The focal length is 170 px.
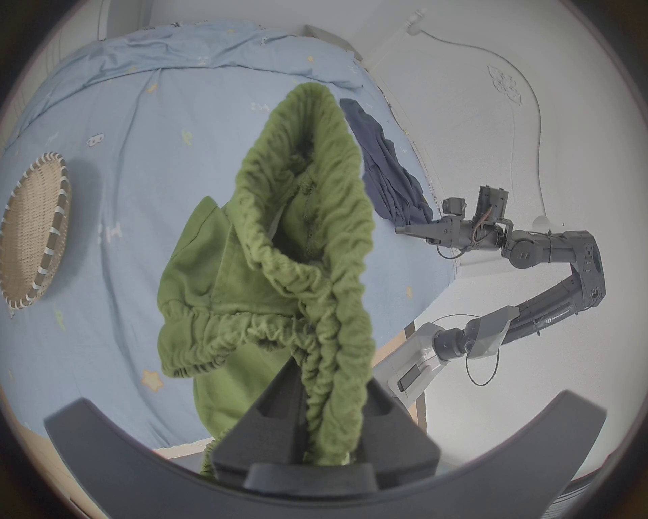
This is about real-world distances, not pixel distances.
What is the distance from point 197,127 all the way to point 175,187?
154mm

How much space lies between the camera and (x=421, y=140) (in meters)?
0.708

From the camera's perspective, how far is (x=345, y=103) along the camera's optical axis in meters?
0.491

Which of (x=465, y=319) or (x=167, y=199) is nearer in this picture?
(x=167, y=199)

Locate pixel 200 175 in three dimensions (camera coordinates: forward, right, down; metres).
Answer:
(0.261, -0.225, -0.155)

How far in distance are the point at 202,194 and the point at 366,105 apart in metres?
0.771

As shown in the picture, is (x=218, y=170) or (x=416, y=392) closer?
(x=218, y=170)

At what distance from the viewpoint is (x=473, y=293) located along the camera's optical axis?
2.199 feet

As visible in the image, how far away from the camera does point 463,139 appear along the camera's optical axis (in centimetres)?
54.2

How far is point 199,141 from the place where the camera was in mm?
264

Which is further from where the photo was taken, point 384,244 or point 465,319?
point 465,319

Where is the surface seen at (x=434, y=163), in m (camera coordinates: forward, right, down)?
(0.694, 0.537, -0.465)

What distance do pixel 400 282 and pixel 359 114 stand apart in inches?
22.98

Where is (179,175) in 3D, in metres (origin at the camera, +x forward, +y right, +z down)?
(0.240, -0.259, -0.151)

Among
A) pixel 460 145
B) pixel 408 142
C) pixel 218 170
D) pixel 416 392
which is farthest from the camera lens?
pixel 408 142

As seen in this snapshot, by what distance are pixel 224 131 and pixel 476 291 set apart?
1088mm

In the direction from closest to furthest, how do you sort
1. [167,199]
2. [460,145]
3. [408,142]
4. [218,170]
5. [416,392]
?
[167,199], [218,170], [416,392], [460,145], [408,142]

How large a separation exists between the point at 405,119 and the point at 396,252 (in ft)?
2.645

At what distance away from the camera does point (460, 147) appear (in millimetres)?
569

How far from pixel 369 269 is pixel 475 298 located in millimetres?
683

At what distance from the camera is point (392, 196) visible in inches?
19.11

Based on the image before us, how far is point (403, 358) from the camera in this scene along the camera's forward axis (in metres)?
0.390

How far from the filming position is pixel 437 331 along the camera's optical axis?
43.5cm
